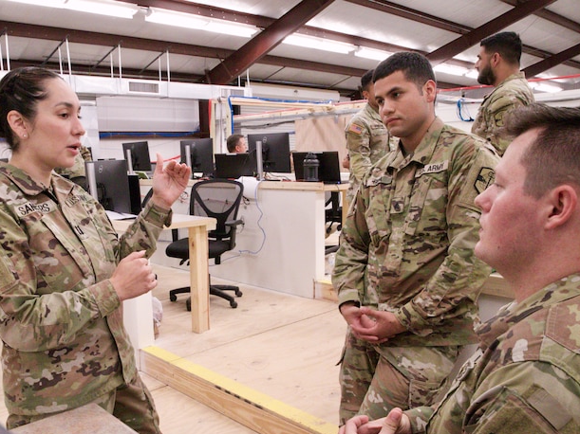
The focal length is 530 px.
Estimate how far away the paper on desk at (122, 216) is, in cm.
385.8
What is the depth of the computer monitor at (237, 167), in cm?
502.0
